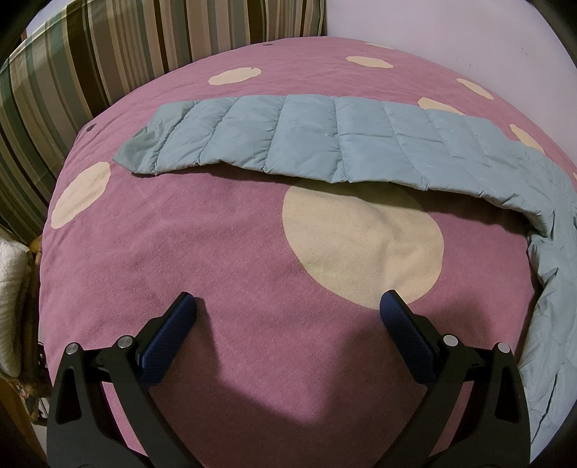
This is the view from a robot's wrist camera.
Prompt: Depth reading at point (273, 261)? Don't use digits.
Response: Twelve centimetres

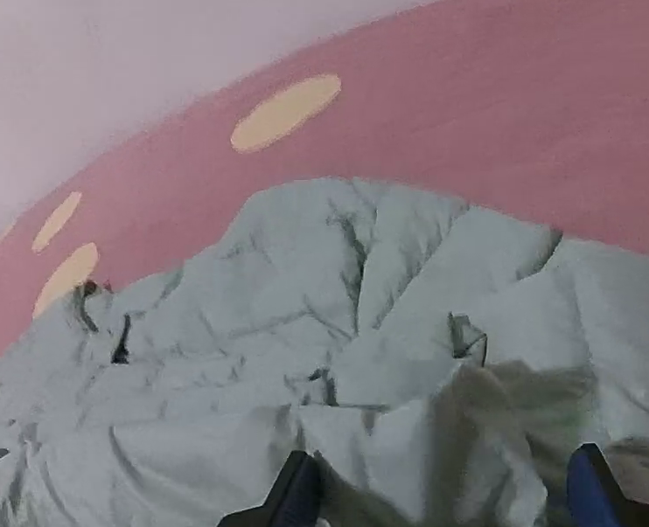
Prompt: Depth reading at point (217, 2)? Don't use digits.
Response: Fifty-seven centimetres

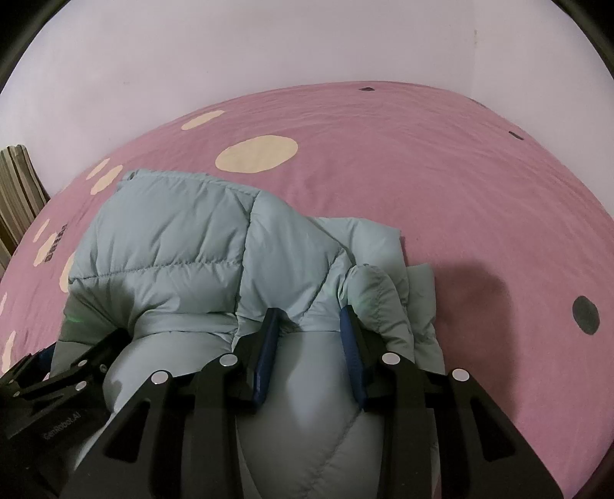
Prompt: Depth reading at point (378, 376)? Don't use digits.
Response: Seven centimetres

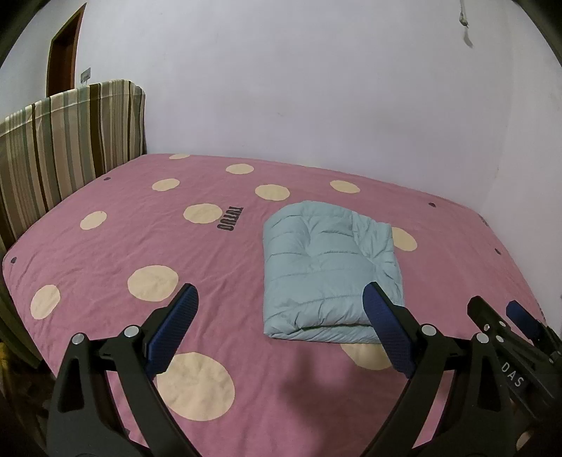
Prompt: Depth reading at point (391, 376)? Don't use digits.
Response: Twenty-three centimetres

